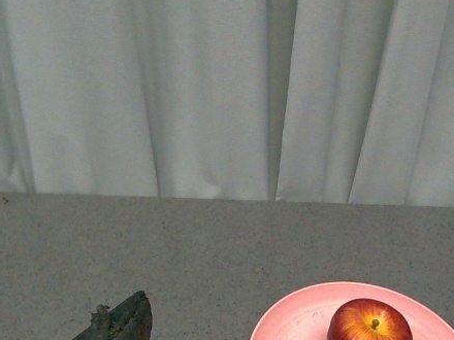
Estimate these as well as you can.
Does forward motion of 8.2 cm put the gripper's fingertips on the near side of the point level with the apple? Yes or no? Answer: yes
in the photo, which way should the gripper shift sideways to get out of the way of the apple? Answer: left
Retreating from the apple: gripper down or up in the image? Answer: up
